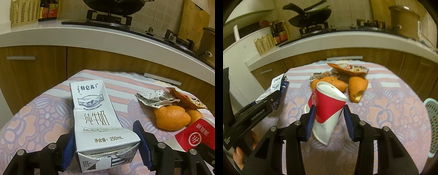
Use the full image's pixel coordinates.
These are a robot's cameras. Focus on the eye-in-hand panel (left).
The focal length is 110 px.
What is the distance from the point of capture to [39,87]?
1.173ft

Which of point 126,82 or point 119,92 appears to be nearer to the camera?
point 119,92

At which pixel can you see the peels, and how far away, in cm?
(172, 117), 16.9 cm

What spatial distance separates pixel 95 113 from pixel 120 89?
11.7cm

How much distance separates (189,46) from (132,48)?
0.428m

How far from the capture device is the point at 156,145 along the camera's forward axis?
0.235 ft

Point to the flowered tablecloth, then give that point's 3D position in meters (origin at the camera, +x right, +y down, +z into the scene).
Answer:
(34, 121), at (-0.113, 0.050, 0.142)

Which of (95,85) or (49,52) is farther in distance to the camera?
(49,52)

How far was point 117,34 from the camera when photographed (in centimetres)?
24.8

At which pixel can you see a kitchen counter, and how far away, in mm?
[71,31], 245 mm

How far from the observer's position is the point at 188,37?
663mm

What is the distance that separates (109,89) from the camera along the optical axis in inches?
9.27

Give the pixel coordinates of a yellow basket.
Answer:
[25, 10]

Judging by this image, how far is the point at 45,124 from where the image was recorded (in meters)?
0.143

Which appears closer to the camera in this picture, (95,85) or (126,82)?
(95,85)

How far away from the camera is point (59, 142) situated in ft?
0.251

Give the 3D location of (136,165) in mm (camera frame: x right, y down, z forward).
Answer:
(40, 104, 121)

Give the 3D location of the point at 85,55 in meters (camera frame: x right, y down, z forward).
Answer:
(-0.059, -0.088, 0.299)

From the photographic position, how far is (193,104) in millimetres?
190

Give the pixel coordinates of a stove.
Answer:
[107, 18]

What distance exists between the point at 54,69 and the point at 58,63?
0.026 meters

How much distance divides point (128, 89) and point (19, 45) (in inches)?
13.90
